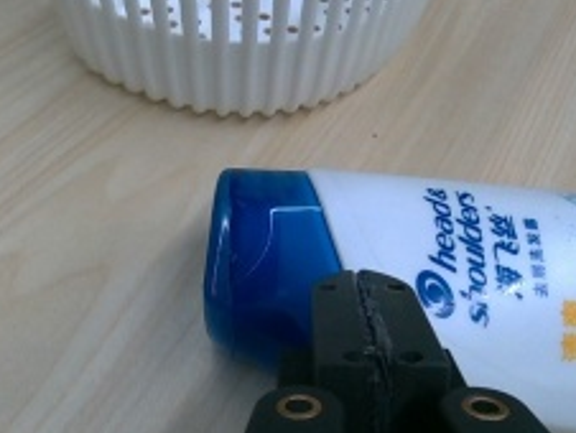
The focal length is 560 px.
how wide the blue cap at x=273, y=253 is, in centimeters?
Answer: 2.4cm or so.
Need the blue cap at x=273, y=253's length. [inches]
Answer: I make the blue cap at x=273, y=253 about 1.5in.
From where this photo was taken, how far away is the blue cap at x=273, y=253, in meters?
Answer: Around 0.099m.
